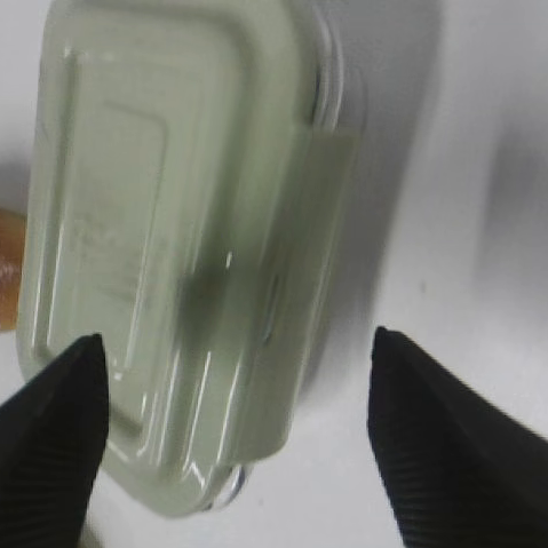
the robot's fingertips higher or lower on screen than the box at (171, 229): Lower.
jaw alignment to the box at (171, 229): 17mm to the left and 16mm up.
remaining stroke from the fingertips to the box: 43mm.
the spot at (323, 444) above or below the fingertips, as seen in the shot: Below.
